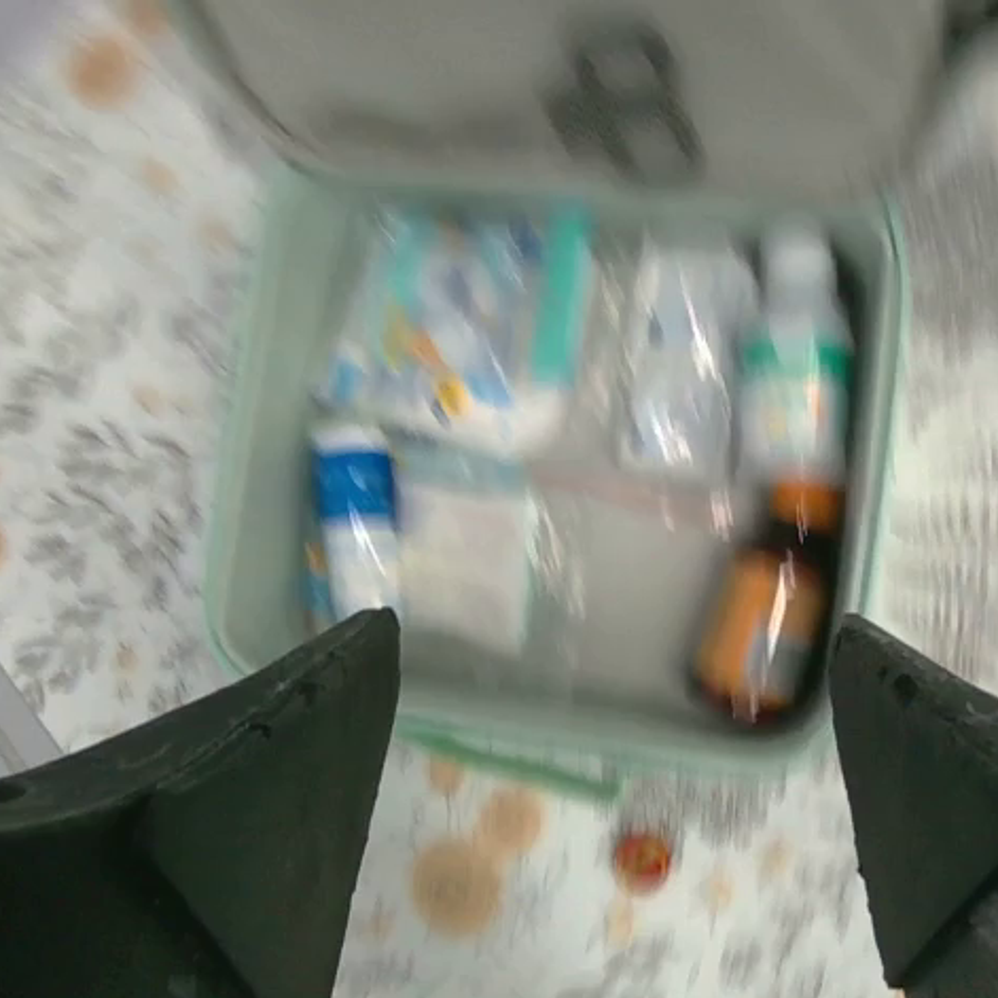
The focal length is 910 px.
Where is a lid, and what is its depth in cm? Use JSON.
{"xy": [725, 96], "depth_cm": 28.7}
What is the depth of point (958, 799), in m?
0.092
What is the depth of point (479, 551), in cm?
39.1
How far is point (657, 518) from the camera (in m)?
0.406
